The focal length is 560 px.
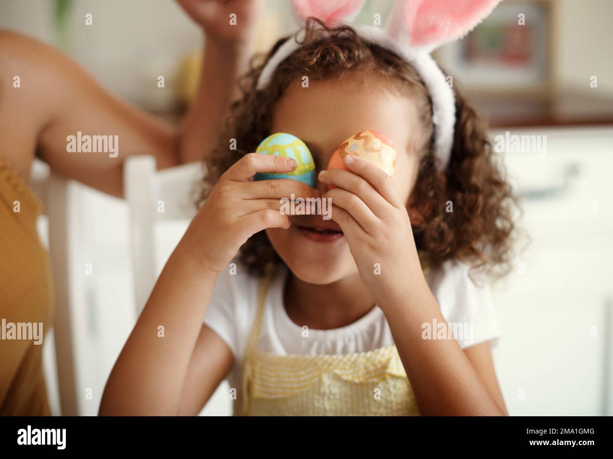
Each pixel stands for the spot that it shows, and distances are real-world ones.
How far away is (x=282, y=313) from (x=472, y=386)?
11.5 inches

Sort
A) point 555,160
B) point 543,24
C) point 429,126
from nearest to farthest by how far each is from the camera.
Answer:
point 429,126, point 555,160, point 543,24

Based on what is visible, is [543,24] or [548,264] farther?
[543,24]

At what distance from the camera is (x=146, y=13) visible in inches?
67.6

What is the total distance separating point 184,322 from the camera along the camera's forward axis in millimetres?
619

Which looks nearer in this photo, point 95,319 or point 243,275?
point 243,275

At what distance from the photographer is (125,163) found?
0.79m

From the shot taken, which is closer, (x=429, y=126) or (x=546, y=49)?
(x=429, y=126)

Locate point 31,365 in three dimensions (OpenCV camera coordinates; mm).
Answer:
(-348, 173, 707)

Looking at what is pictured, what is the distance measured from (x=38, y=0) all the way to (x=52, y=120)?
1.17m

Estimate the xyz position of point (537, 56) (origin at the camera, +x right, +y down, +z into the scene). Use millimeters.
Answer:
(694, -521, 1680)

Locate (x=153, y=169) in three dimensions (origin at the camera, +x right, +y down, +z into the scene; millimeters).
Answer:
(-212, -83, 772)

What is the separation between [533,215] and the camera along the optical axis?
1.32 m

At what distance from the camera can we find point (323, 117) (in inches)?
24.5

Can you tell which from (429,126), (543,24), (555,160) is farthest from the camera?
(543,24)

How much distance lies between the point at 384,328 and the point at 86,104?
52 centimetres

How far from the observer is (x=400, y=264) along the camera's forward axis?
565mm

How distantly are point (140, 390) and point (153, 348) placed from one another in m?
0.05

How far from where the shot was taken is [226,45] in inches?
32.3

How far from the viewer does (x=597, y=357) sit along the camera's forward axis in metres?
1.34

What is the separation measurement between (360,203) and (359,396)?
30 centimetres

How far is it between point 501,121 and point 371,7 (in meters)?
0.64

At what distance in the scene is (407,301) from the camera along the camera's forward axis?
583 mm
